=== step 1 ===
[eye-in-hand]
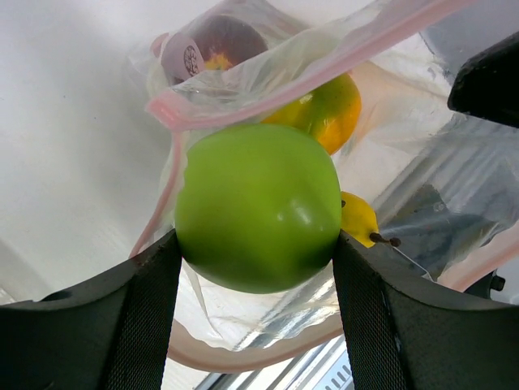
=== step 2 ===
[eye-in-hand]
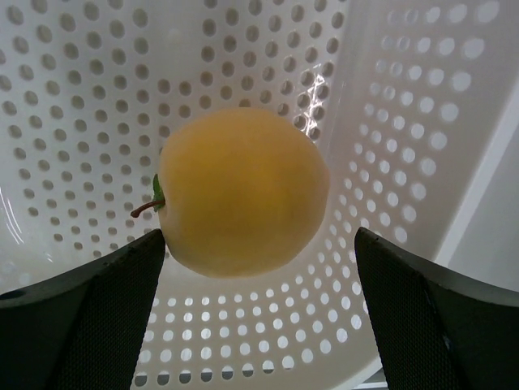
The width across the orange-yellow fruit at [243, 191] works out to 7 centimetres.
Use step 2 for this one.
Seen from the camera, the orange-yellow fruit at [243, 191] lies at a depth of 12 centimetres.
